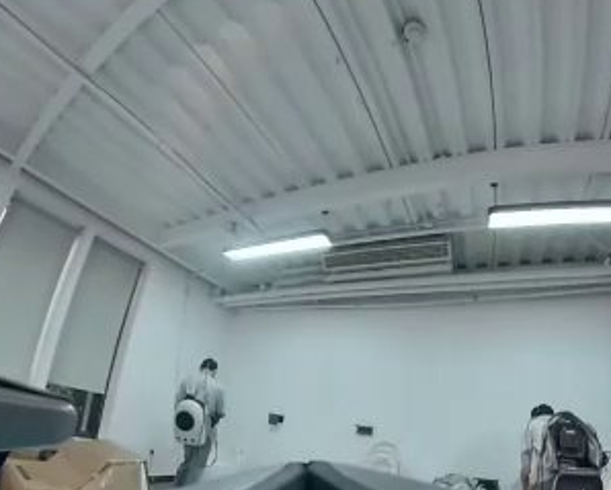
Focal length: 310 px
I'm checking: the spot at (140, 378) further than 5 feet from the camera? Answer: Yes
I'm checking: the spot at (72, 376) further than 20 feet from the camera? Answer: No
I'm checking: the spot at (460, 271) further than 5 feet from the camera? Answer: Yes
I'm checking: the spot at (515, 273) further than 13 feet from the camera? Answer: No
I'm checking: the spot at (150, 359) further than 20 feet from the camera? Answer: No
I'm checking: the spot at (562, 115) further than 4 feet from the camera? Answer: Yes
